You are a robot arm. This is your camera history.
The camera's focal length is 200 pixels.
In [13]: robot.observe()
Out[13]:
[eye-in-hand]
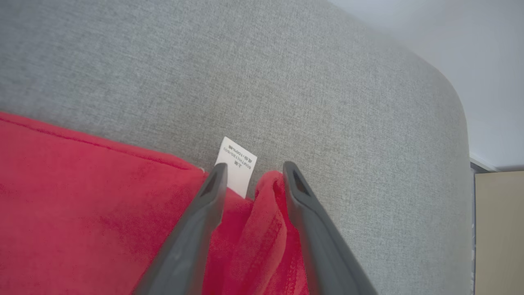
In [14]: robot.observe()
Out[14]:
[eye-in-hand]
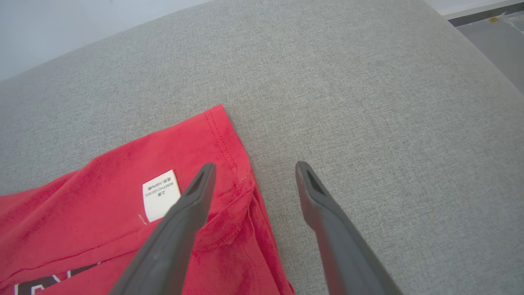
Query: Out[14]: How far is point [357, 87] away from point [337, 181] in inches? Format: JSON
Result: {"result_in": 3.9}
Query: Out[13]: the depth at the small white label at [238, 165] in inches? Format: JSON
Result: {"result_in": 5.2}
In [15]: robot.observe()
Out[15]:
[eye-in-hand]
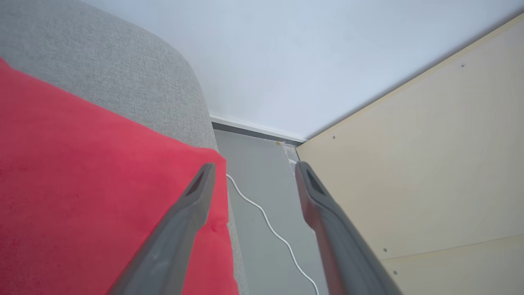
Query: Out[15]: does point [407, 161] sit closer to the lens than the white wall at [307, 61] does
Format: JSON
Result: {"result": false}
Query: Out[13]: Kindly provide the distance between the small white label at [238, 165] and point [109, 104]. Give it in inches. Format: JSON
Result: {"result_in": 3.2}
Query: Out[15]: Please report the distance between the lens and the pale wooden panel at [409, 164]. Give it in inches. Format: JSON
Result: {"result_in": 26.6}
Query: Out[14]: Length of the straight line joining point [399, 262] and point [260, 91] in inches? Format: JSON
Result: {"result_in": 7.4}
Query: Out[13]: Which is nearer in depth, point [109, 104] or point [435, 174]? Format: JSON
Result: {"result": "point [109, 104]"}
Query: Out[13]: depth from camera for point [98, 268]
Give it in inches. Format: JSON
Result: {"result_in": 4.0}
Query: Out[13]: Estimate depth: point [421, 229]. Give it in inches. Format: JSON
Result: {"result_in": 7.6}
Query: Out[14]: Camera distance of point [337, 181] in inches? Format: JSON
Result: {"result_in": 6.5}
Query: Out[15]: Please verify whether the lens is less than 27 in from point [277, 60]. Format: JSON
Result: {"result": true}
